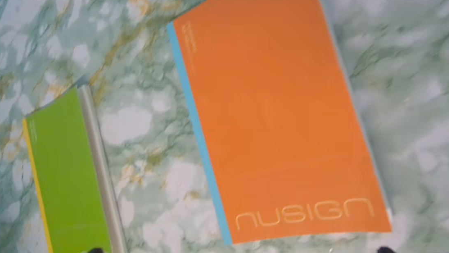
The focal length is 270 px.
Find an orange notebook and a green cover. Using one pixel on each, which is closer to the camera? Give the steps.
Orange notebook: at (287, 157), depth ≈ 23.1 cm
Green cover: at (55, 128), depth ≈ 35.0 cm
Compare the depths: 23.1 < 35.0
Closer to the camera: orange notebook
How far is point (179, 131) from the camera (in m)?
0.278
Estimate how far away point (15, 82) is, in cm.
39.9
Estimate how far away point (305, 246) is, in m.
0.230
